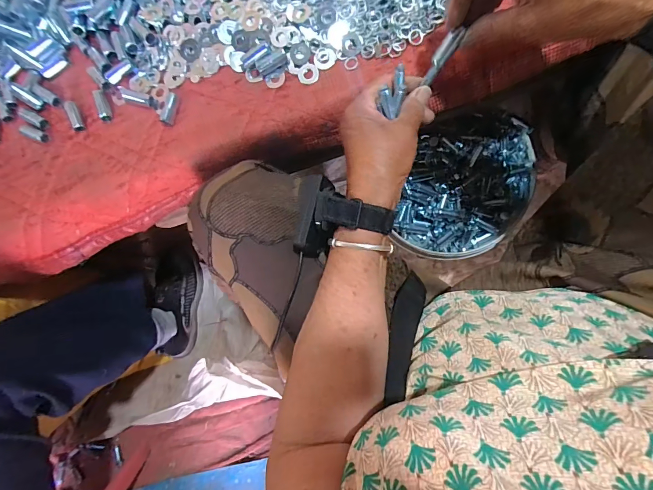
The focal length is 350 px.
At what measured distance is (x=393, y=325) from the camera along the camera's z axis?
37.3cm

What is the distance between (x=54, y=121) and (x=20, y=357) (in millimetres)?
283

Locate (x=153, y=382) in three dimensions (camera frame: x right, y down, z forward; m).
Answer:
(-0.421, 0.333, 0.846)

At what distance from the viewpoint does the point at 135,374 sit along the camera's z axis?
85.5cm

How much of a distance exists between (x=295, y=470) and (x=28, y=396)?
378mm

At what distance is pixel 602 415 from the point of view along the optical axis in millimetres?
205

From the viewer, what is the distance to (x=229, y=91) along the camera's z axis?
0.38 metres

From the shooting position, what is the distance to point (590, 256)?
379 millimetres

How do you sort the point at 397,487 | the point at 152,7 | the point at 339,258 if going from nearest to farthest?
1. the point at 397,487
2. the point at 339,258
3. the point at 152,7

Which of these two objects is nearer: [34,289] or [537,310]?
[537,310]

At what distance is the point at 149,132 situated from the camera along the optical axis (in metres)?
0.39

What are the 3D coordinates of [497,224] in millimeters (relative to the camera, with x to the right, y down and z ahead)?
(270, -32, 548)

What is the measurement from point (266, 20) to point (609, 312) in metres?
0.44

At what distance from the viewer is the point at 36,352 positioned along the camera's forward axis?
434mm

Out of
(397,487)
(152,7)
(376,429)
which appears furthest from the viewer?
(152,7)

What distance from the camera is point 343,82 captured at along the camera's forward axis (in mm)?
355

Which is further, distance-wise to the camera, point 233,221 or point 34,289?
point 34,289

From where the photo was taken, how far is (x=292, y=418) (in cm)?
30.4

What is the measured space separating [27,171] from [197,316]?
1.666 feet

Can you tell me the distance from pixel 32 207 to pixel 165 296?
1.334ft

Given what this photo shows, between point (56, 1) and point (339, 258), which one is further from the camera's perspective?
point (56, 1)

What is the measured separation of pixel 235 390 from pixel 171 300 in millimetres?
256

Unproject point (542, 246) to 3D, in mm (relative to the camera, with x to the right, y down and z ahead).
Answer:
(290, 3, 466)
